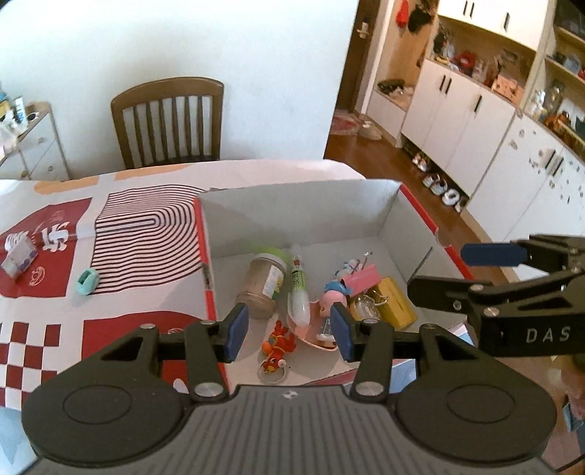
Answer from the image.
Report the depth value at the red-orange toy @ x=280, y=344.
26.9 cm
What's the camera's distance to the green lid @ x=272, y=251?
32.2 cm
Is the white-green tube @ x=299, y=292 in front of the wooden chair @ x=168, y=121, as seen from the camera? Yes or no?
yes
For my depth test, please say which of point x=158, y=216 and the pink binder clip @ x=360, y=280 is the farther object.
point x=158, y=216
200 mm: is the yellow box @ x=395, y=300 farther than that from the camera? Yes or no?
yes
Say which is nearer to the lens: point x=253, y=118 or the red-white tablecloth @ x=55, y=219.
the red-white tablecloth @ x=55, y=219
